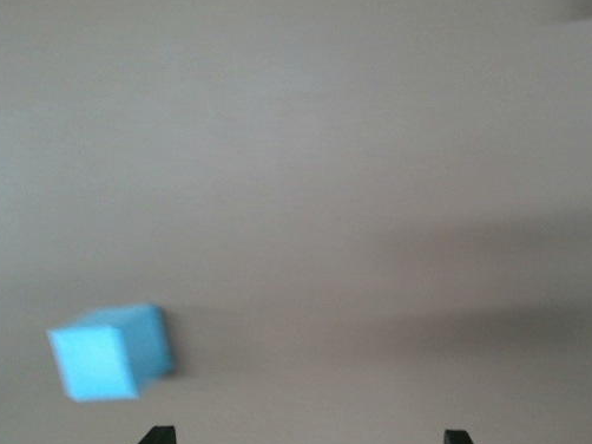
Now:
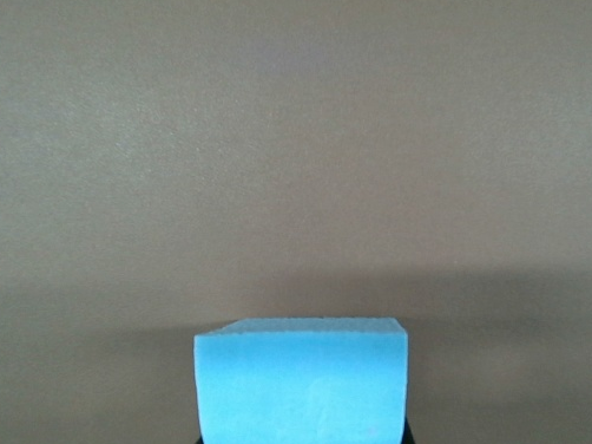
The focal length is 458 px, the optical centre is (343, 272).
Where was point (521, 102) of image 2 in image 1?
out of view
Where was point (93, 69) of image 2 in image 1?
[558, 92]
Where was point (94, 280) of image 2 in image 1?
[554, 202]
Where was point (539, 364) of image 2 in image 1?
out of view
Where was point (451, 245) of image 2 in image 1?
out of view
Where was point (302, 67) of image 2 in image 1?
out of view
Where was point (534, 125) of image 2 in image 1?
out of view
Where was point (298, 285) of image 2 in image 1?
out of view
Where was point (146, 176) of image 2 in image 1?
[584, 145]
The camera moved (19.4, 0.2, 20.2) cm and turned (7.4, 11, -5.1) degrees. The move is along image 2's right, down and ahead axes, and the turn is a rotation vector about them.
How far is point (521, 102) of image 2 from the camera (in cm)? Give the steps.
Match in image 1: out of view, so can't triangulate
Depth ≈ 18.0 cm
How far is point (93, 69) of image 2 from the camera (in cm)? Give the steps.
Match in image 1: (558, 92)
Lens distortion: small
Corrected for the turn = (558, 92) rotated by (-7.4, -11, 5.1) degrees = (464, 181)
Disparity in x = 464 - 93 = 371 px
Pixels from centre = 464 - 343 = 121 px
Depth = (focal length × move right - pixels from centre × move ahead) / disparity = (458 × 19.4 - 121 × 20.2) / 371 = (8885.2 - 2444.2) / 371 = 6441 / 371 = 17.4 cm
